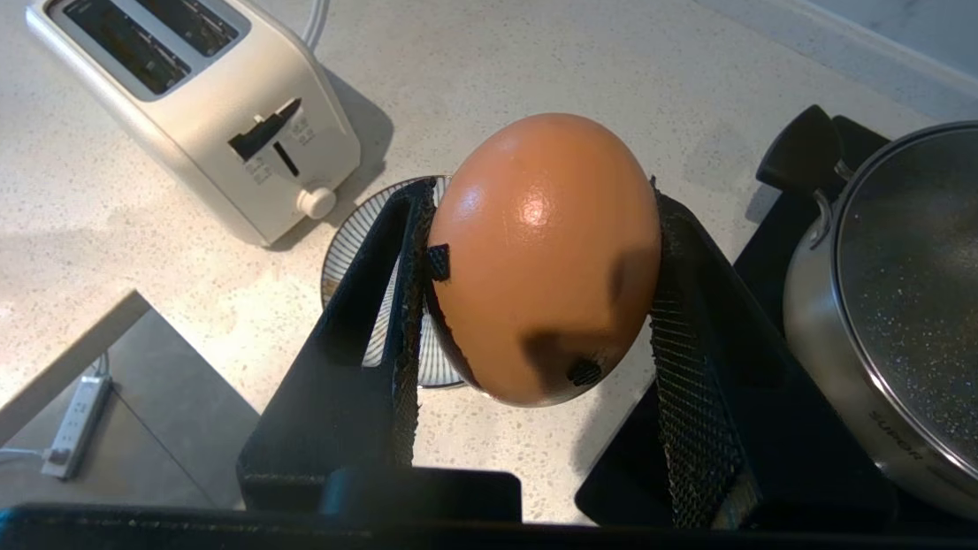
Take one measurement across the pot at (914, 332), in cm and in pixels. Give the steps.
Real span ~ 23.2 cm
Edge pixels: (914, 133), (914, 492)
Apparent span = 492 - 133 = 359 px
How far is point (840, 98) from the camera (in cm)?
54.9
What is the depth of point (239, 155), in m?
0.39
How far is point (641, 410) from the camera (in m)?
0.43
